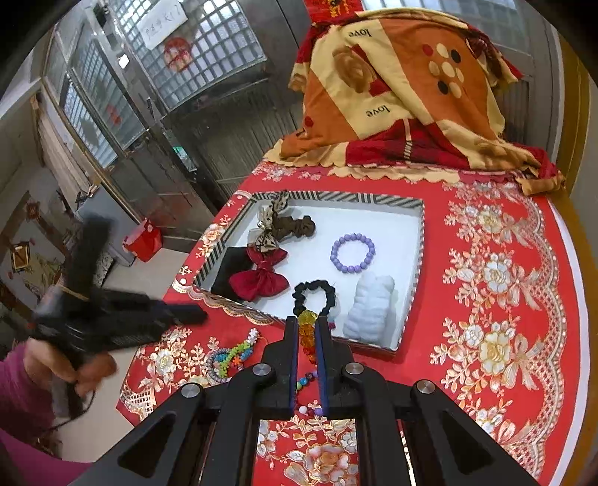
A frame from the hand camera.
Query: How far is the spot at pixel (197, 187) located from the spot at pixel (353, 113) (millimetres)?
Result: Close to 1055 millimetres.
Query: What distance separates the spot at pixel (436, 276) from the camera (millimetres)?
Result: The camera is 270 millimetres from the spot at pixel (436, 276).
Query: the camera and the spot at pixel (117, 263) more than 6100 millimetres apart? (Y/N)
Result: N.
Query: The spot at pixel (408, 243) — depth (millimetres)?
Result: Roughly 309 millimetres.
